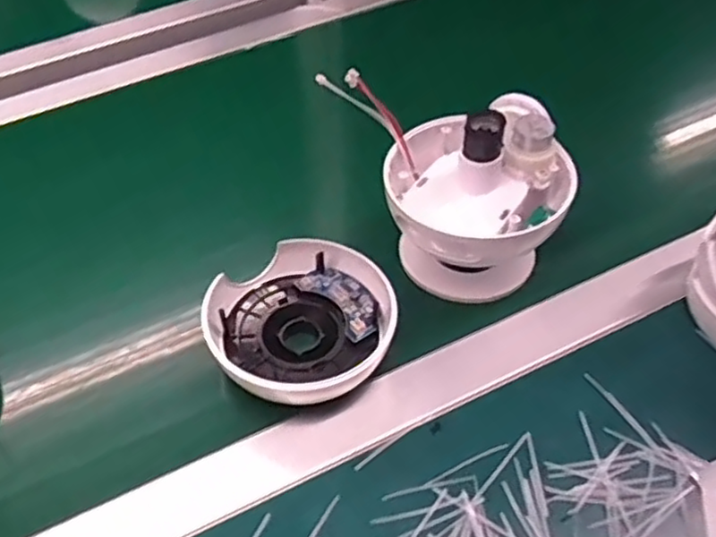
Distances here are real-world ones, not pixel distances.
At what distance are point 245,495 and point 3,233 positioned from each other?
744mm

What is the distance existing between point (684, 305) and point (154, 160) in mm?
723

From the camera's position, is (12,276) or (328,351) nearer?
(328,351)

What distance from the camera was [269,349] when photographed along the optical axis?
17.07 inches

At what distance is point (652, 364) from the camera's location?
469mm

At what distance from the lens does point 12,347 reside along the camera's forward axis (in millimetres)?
1019

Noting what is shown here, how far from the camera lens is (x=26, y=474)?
0.39 meters

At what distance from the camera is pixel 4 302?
3.278 feet

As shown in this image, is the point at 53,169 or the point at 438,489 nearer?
the point at 438,489

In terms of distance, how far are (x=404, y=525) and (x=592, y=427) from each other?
0.13m

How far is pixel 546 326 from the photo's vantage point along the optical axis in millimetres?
510

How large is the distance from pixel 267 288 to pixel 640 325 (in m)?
0.25

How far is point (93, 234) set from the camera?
100.2 centimetres

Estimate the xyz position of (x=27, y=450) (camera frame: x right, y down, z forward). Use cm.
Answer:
(-20.2, 11.1, 39.9)

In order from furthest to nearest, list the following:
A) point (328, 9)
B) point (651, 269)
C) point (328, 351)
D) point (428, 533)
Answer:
1. point (328, 9)
2. point (651, 269)
3. point (328, 351)
4. point (428, 533)

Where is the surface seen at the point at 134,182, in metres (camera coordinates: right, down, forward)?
(-0.321, -0.123, 0.978)

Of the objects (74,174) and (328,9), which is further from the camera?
(74,174)

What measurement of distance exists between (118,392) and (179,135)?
59.4 cm

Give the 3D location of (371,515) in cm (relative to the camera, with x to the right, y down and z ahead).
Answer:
(0.7, 13.5, 36.7)

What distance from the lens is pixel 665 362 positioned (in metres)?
0.46

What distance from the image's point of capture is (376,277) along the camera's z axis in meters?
0.44

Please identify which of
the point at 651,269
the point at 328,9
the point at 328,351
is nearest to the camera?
the point at 328,351

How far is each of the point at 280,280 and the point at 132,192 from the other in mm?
596
